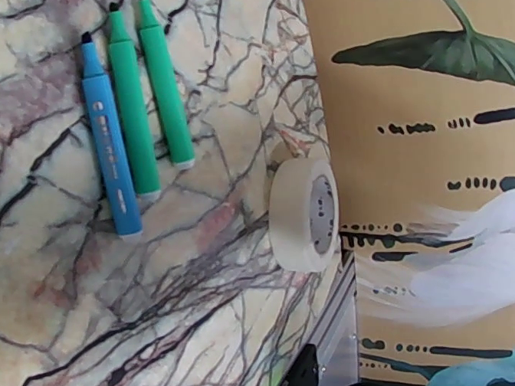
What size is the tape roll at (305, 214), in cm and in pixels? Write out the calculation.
True size ≈ 11.6 cm
Edges: (303, 156), (303, 273)
Apparent size = 273 − 156 = 117 px
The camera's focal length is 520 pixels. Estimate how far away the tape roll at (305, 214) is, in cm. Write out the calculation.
Distance from the camera = focal length × true size / apparent size = 520 × 11.6 / 117 = 51.6 cm
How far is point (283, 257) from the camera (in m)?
0.494
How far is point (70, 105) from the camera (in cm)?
27.1
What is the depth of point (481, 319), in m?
0.678
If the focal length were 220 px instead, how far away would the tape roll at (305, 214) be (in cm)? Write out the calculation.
Distance from the camera = focal length × true size / apparent size = 220 × 11.6 / 117 = 21.8 cm
